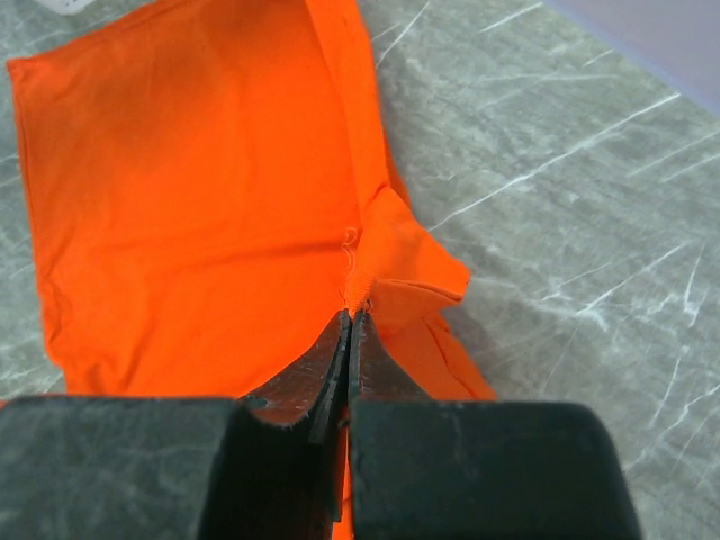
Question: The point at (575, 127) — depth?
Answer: About 378 millimetres from the camera.

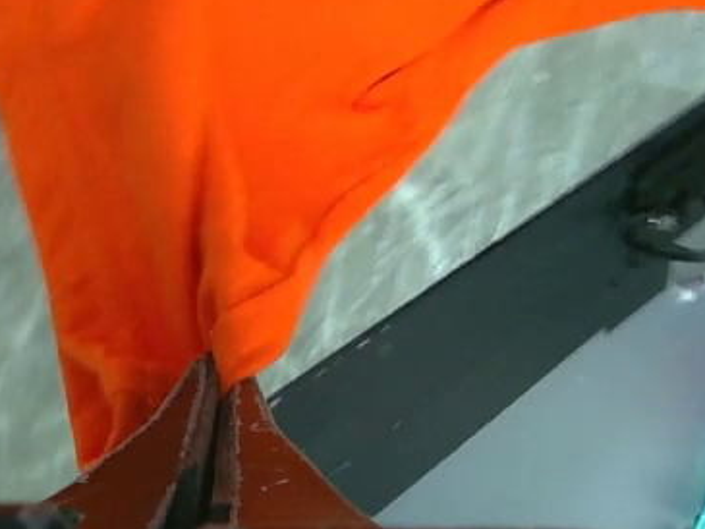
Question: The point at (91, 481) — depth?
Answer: About 83 millimetres from the camera.

